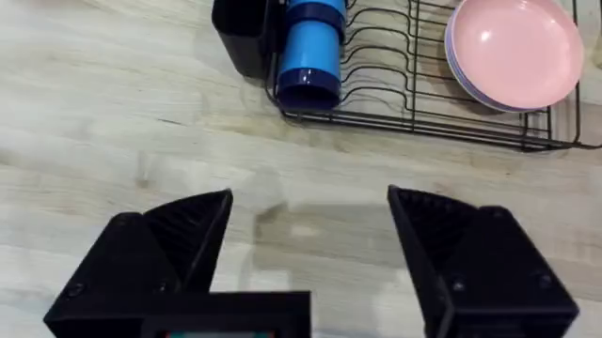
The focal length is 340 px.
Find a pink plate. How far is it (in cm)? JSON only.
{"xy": [514, 36], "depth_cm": 46.8}
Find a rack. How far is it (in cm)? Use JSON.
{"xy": [406, 98], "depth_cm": 47.7}
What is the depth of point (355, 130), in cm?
46.4
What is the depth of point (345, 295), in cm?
42.5
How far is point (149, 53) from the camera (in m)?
0.462
